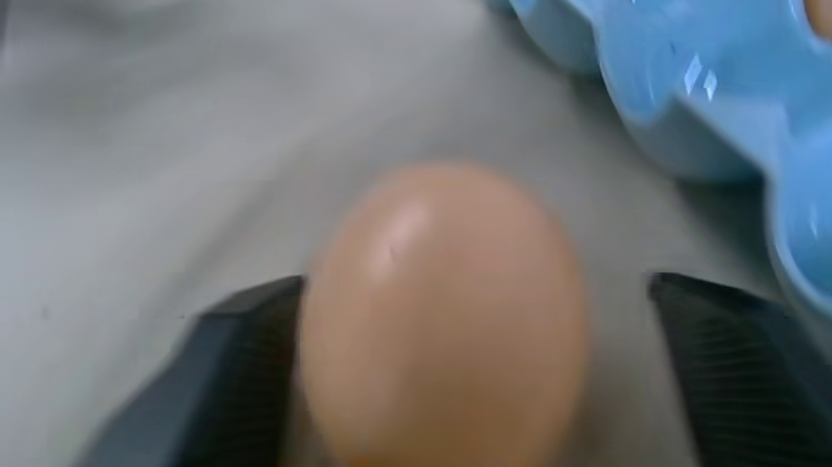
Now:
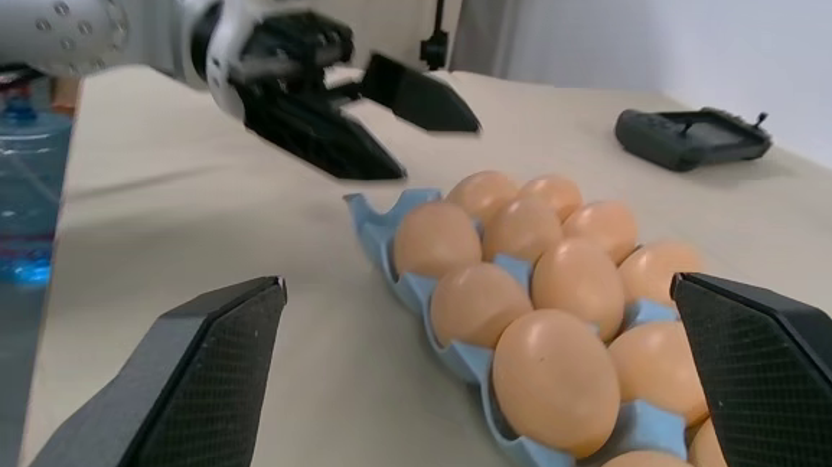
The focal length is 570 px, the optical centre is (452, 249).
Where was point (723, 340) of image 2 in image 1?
on the gripper
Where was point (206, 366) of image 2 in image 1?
on the gripper
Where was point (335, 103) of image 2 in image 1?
out of view
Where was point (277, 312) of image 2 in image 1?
on the gripper
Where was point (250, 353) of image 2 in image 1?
on the gripper
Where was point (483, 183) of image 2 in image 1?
out of view
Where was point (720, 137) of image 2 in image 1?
out of view
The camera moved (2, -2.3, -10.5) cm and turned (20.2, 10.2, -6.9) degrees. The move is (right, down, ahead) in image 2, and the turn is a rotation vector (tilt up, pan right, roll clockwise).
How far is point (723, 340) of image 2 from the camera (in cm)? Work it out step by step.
In image 1: it moves with the camera, so can't triangulate
Depth by eye ≈ 8.6 cm
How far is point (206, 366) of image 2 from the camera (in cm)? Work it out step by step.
In image 1: it moves with the camera, so can't triangulate
Depth by eye ≈ 7.1 cm
